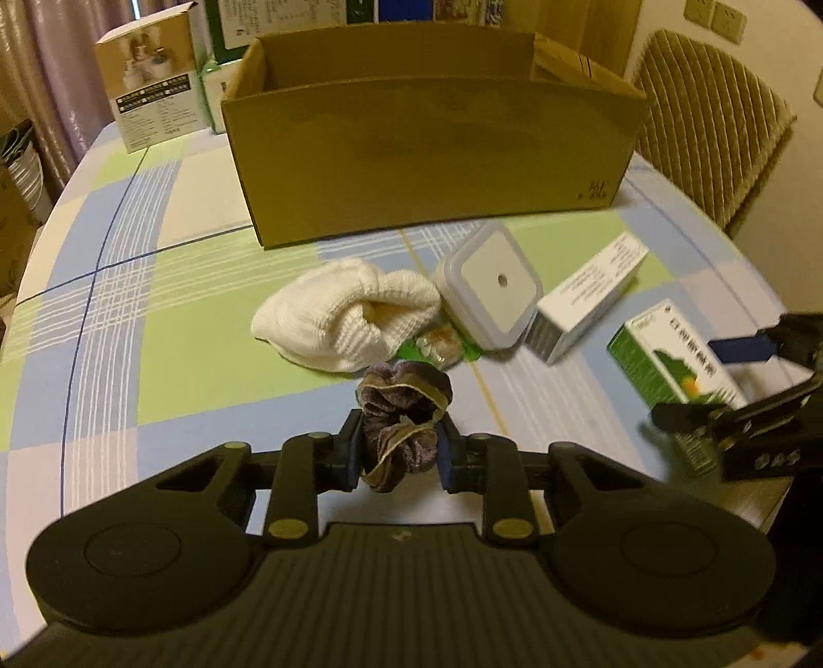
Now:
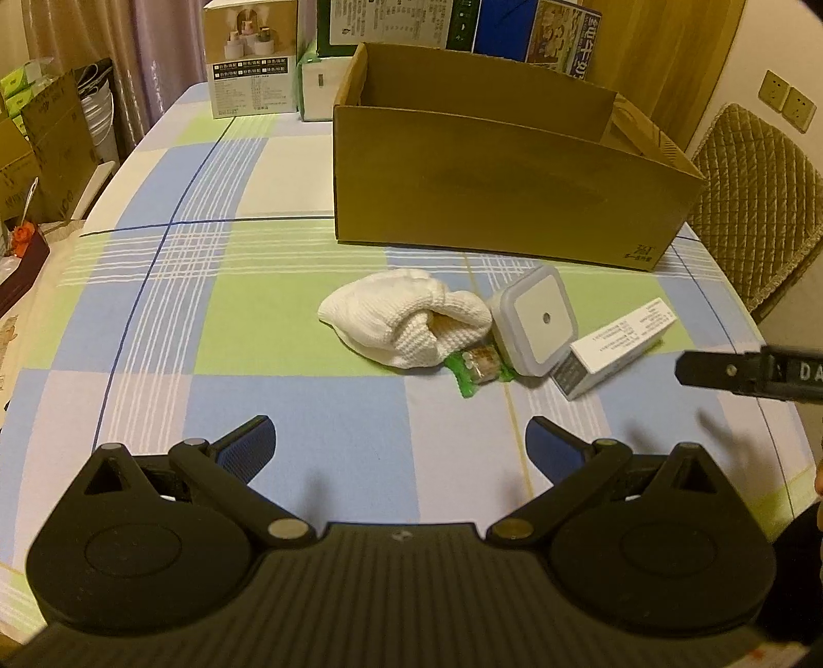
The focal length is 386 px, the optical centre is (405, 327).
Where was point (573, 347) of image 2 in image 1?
[540, 307]
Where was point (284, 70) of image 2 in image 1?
[187, 87]
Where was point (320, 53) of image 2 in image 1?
[219, 60]
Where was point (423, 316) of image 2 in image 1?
[358, 309]
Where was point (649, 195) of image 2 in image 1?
[591, 125]
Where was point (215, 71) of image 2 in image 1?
[119, 104]
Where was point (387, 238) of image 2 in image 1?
[314, 232]
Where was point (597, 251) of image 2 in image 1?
[546, 197]
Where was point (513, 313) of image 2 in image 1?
[462, 283]
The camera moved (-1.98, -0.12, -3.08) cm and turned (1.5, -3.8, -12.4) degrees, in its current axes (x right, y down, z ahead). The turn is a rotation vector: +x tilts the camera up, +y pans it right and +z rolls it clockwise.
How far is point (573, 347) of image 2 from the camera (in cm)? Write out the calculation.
Match in image 1: (540, 307)
Lens distortion: too large to triangulate
Depth ≈ 23.7 cm
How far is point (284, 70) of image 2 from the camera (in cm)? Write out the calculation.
Match in image 1: (187, 87)
Lens distortion: too large to triangulate
Depth ≈ 41.7 cm
